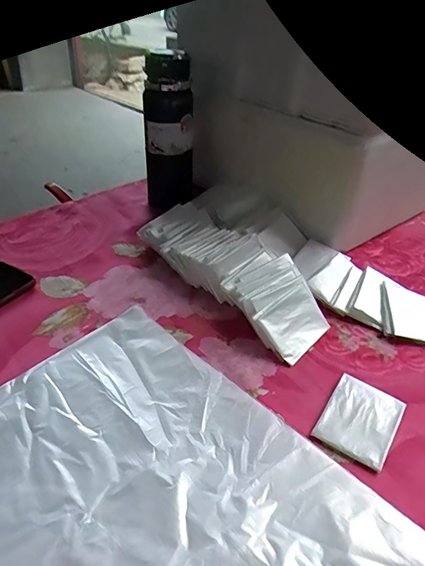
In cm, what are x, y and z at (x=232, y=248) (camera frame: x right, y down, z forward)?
(2.5, -4.3, 54.3)

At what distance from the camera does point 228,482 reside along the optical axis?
34.9 cm

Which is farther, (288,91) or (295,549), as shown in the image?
(288,91)

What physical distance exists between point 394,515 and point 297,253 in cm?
33.4

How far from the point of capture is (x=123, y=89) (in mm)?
2499

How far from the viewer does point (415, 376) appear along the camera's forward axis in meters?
0.45

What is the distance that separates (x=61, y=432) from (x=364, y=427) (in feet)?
0.90

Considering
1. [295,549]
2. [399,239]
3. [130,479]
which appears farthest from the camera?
[399,239]

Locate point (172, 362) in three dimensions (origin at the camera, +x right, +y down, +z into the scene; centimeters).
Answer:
(-4.1, 8.2, 44.3)

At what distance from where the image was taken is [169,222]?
0.60 meters

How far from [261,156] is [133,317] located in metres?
0.32

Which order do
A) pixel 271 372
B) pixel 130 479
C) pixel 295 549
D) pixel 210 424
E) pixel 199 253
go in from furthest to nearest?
pixel 199 253 → pixel 271 372 → pixel 210 424 → pixel 130 479 → pixel 295 549

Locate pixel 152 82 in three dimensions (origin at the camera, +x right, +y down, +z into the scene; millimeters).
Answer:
(-84, -279, 599)

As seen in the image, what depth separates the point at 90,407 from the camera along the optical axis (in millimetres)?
396

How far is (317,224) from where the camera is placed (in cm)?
61.3

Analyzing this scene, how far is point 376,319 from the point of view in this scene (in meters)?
0.50

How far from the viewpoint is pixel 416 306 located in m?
0.52

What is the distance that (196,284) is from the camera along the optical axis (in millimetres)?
549

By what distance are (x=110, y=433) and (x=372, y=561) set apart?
0.23m

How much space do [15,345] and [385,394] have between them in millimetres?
385

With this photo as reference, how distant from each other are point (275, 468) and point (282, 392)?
8.7 cm

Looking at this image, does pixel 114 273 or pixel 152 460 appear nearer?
pixel 152 460

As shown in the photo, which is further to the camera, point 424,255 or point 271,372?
point 424,255
